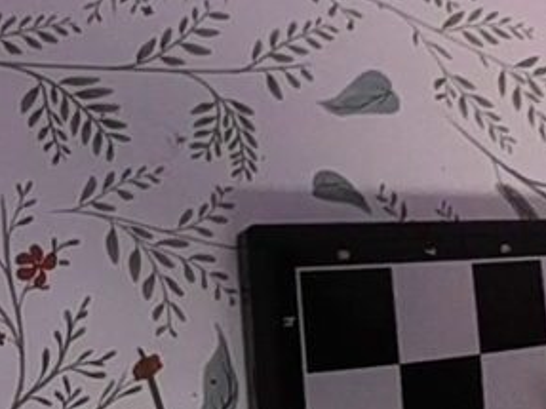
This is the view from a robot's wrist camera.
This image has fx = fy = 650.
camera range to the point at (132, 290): 20 cm
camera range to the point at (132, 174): 21 cm
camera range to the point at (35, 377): 19 cm
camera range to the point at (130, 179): 21 cm
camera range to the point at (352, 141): 23 cm
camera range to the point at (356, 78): 24 cm
